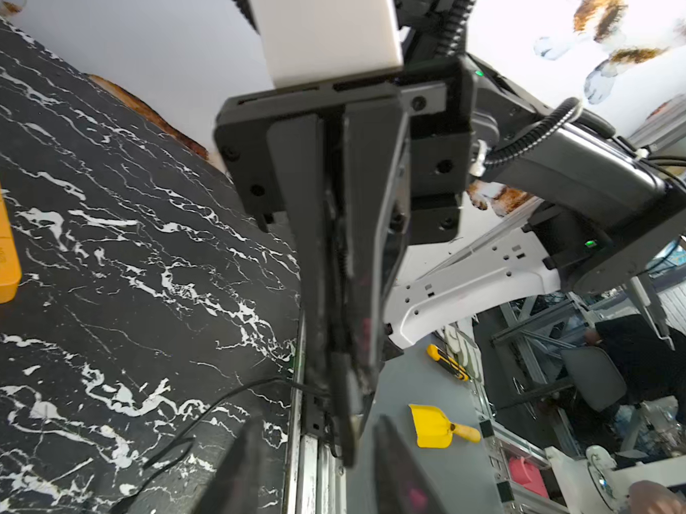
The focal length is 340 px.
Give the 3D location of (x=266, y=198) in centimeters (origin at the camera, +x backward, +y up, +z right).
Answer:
(-13.9, 2.3, -3.2)

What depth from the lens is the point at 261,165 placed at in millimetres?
129

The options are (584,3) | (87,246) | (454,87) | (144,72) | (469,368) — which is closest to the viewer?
(454,87)

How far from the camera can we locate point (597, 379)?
1.963 m

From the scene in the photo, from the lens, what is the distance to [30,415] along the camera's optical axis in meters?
0.270

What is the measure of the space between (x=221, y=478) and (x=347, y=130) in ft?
0.302

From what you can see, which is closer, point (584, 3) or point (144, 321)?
point (144, 321)

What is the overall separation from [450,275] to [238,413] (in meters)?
0.295

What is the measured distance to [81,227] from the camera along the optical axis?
14.78 inches

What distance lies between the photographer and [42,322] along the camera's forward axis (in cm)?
30.6

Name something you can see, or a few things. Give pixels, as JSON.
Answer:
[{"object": "thin black cable", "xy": [233, 392]}]

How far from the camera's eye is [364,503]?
1.534 ft

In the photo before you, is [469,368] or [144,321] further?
[469,368]

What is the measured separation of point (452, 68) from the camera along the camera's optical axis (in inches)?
4.78

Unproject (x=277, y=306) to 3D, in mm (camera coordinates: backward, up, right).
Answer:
(-537, -72, -106)

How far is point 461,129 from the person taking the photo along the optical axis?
0.129 m

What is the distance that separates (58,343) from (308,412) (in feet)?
0.963

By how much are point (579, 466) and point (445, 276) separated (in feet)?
2.597
